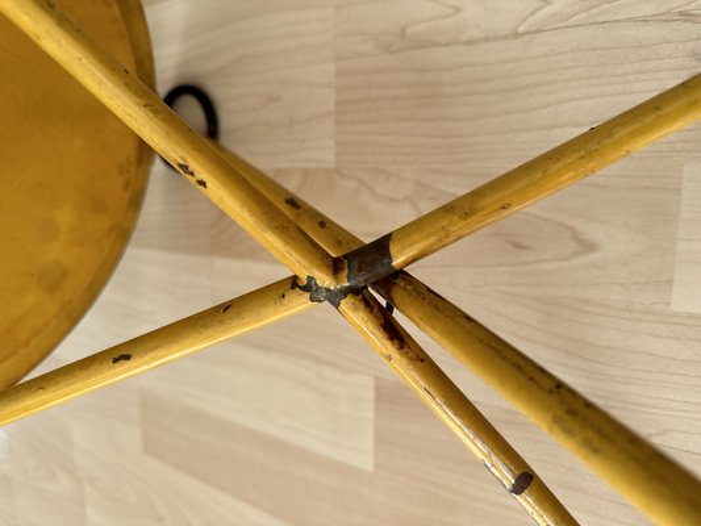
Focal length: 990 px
the black metal ring at (203, 105) distance from lens: 60 cm
the spot at (562, 239) distance from lens: 49 cm
the spot at (34, 92) distance from lens: 44 cm
the spot at (16, 441) distance from lens: 79 cm
the spot at (549, 163) distance from lens: 36 cm
